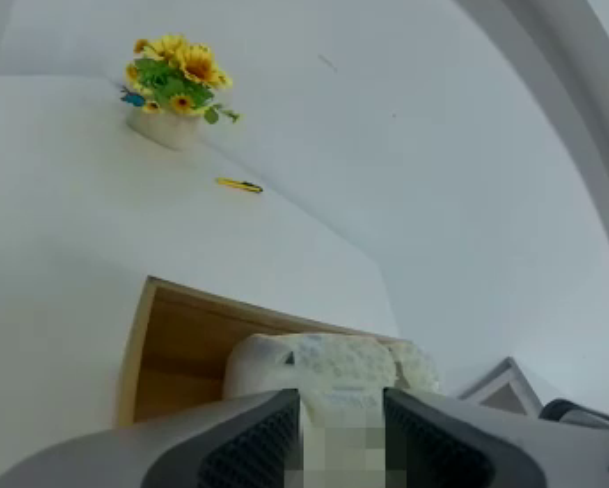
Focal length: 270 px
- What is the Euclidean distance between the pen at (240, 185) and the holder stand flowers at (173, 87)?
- roughly 20.2 cm
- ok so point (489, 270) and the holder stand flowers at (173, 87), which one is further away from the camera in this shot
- Point (489, 270), by depth.
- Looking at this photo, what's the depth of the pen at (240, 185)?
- About 50.2 cm from the camera.
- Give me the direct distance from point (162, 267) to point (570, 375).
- Around 169.9 cm, point to point.
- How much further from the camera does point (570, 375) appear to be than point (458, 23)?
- By about 44.4 cm.
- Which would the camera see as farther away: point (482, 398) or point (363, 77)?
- Farther: point (482, 398)
